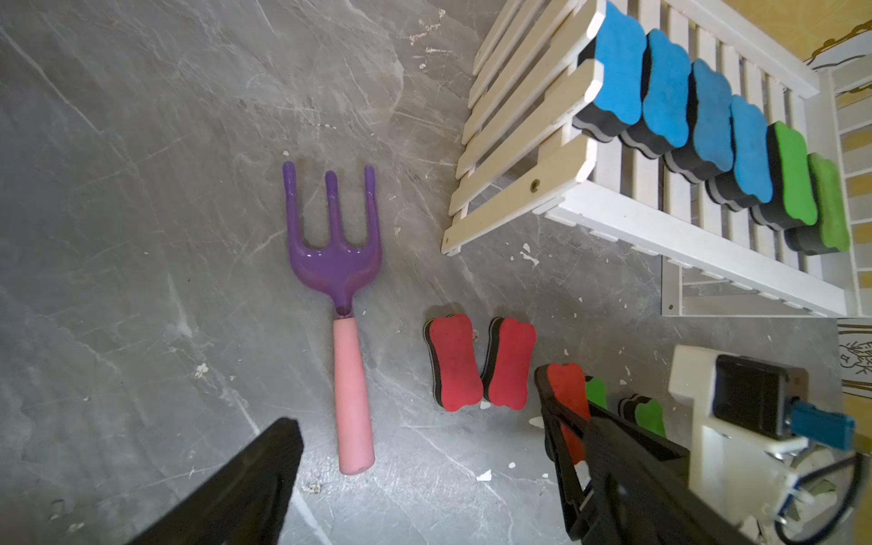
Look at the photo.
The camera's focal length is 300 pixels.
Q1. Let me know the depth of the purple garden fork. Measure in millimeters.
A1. 243mm

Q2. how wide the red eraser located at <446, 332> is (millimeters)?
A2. 37mm

